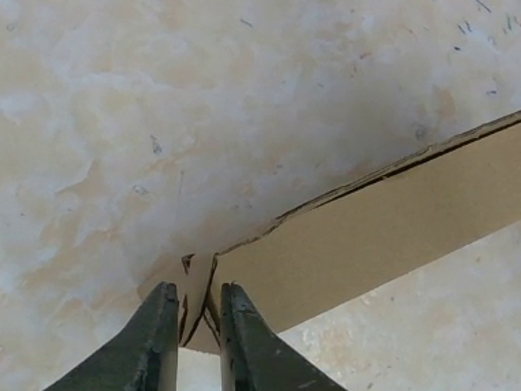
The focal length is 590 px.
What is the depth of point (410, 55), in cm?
35.1
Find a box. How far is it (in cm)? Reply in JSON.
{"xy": [395, 219], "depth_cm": 18.0}
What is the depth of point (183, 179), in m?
0.311
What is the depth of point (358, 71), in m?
0.342
